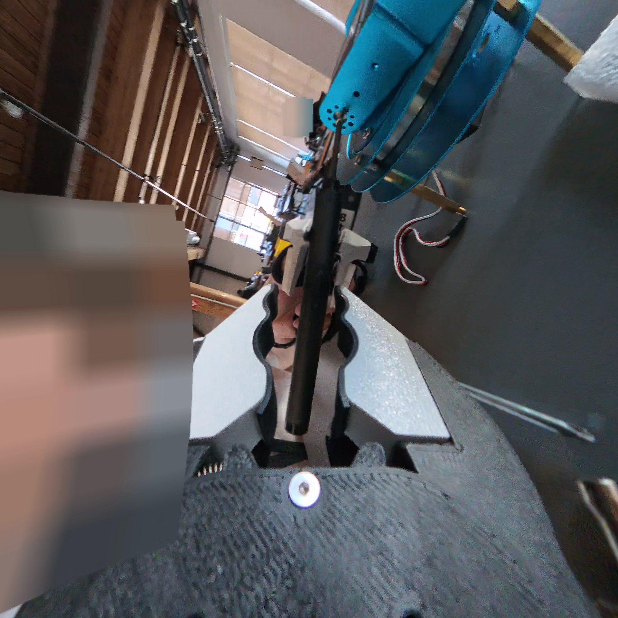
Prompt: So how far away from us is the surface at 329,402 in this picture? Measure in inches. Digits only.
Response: 10.4

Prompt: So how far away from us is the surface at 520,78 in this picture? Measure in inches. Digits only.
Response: 6.0

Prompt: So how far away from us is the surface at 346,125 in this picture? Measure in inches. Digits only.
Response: 5.8

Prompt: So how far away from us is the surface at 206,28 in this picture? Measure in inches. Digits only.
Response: 168.8

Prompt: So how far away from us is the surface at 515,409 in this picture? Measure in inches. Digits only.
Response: 4.1

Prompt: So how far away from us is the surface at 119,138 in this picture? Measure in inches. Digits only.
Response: 130.3

